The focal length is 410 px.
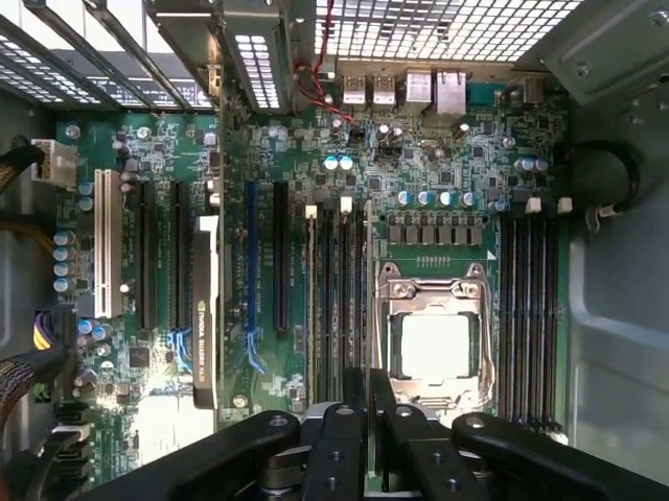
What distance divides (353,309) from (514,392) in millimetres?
119

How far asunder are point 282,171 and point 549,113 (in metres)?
0.178

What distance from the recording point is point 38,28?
0.158m

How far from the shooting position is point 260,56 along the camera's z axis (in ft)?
0.575

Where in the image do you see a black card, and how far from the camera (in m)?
(204, 313), 0.185 m

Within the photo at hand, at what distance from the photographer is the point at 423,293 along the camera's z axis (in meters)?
0.257

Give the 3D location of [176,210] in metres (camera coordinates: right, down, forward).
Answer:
(-0.093, -0.027, 0.242)

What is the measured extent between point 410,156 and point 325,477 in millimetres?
217

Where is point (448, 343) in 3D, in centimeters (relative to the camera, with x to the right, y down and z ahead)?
(7.2, 5.5, 25.6)

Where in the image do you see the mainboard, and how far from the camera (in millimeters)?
[450,176], 260 millimeters

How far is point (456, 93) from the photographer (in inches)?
9.10

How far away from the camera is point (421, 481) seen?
0.076 metres

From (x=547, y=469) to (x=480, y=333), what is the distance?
18.3cm

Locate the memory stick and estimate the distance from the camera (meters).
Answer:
(367,291), 0.248 meters

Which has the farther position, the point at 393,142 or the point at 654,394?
the point at 393,142

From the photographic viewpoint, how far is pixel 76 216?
24.6 cm

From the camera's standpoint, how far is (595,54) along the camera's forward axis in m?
0.185

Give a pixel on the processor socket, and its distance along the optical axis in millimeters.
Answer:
(436, 344), 255 millimeters

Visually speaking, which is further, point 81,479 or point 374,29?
point 81,479

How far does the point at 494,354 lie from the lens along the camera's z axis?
26.5 cm

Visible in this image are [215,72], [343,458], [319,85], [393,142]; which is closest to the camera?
[343,458]
